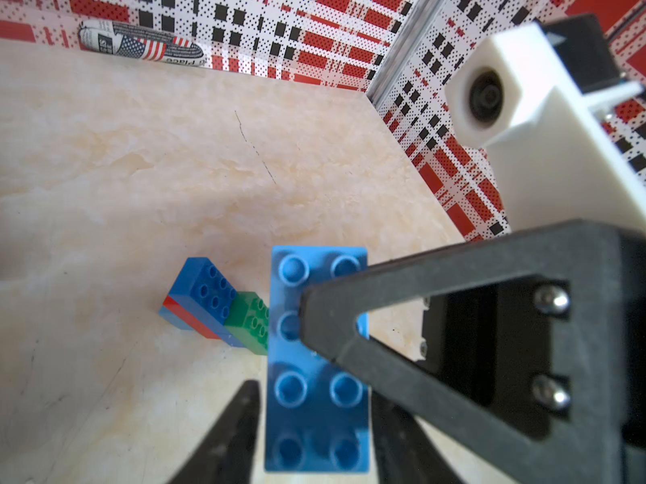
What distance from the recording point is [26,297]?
0.701 ft

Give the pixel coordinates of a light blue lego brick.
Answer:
(317, 359)

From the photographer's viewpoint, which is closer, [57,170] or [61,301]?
[61,301]

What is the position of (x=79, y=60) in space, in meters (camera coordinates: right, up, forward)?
(-0.326, 0.227, 0.350)

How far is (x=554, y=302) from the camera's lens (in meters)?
0.070

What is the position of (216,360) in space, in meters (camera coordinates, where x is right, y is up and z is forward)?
(-0.101, -0.104, 0.253)

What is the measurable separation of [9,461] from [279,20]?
617mm

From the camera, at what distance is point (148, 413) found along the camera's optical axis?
0.701 feet

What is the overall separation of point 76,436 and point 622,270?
0.304m

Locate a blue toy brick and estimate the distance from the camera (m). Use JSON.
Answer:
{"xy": [216, 306], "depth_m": 0.216}

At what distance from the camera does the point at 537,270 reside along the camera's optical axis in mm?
68

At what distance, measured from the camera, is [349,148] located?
522 millimetres

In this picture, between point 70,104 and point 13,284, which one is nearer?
point 13,284

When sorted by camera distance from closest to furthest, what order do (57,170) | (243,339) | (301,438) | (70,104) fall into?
(301,438) < (243,339) < (57,170) < (70,104)

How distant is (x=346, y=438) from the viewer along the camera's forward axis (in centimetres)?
8.1

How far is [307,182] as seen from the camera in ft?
1.401

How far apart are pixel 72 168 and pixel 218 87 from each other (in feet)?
0.832

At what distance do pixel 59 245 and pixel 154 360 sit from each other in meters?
0.134

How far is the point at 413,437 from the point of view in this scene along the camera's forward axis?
66 millimetres
